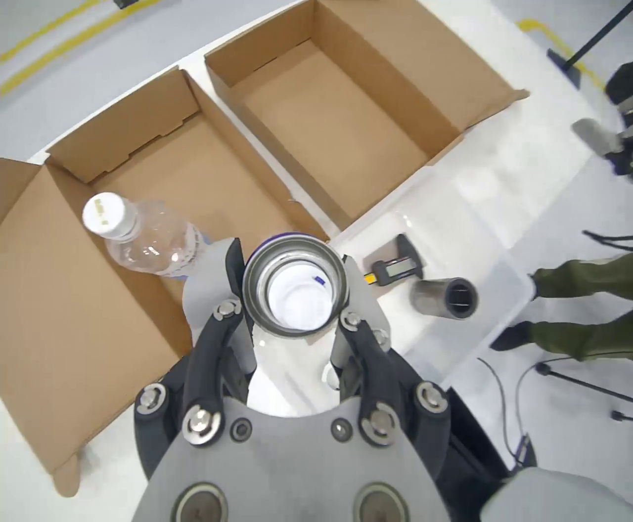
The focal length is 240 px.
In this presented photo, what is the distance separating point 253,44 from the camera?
342mm

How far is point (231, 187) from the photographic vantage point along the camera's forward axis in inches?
13.81

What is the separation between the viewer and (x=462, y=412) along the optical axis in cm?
70.2

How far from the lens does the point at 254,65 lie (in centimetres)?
37.2

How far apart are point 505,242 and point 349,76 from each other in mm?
384

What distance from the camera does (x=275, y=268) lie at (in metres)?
0.10

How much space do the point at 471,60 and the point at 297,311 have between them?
623 millimetres

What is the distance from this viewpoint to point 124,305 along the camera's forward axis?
25.9 cm

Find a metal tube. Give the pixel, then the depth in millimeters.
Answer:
[447, 299], 276 millimeters

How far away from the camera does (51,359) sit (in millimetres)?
272

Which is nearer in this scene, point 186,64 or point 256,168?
point 256,168

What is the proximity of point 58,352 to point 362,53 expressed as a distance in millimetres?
595

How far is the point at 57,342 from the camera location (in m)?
0.27

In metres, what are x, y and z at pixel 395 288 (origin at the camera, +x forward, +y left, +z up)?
(0.348, -0.142, -0.037)

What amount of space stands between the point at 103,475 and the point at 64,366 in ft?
0.53

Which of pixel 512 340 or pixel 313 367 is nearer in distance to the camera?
pixel 313 367

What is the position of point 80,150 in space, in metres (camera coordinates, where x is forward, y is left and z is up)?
(0.292, 0.289, 0.151)

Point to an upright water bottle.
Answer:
(144, 238)

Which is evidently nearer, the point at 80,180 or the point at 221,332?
the point at 221,332

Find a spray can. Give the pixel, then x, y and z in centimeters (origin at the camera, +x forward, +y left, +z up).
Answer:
(296, 302), at (9.9, 0.1, -1.6)

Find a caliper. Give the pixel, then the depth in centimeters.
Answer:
(395,267), 33.5 centimeters
